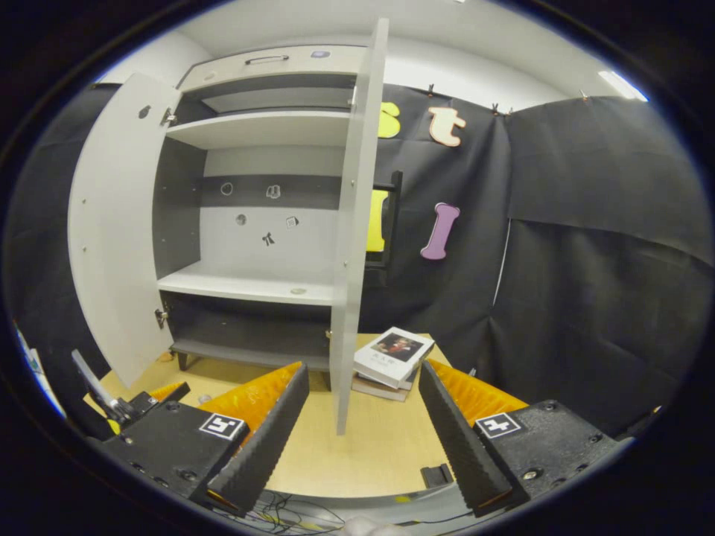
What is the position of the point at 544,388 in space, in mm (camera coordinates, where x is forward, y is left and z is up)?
(671, -823, -593)

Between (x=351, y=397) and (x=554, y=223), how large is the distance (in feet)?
3.42

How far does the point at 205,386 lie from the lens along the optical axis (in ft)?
1.72

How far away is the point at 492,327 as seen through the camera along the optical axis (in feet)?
3.55

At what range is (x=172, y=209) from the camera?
0.48 meters

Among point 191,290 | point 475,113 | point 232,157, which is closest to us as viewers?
point 191,290

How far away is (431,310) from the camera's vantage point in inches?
44.24

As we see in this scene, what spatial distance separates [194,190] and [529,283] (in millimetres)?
1351

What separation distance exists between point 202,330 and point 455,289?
3.566 ft

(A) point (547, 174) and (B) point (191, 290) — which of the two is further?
(A) point (547, 174)

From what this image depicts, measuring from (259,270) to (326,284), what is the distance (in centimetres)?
26.1

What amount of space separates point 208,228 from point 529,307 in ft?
4.34

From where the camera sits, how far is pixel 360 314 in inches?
42.65

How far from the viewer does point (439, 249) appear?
1033 millimetres

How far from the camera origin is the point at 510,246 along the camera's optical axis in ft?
3.18

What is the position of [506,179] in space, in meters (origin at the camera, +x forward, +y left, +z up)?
(0.905, -0.707, 0.487)

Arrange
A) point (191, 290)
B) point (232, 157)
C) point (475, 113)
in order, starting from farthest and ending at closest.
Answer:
point (475, 113) → point (232, 157) → point (191, 290)

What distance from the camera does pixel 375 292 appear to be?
1068 mm

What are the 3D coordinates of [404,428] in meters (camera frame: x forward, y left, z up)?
(0.485, -0.125, -0.478)

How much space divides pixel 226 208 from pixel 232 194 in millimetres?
54

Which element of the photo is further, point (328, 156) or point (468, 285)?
point (468, 285)

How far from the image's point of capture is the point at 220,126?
15.28 inches
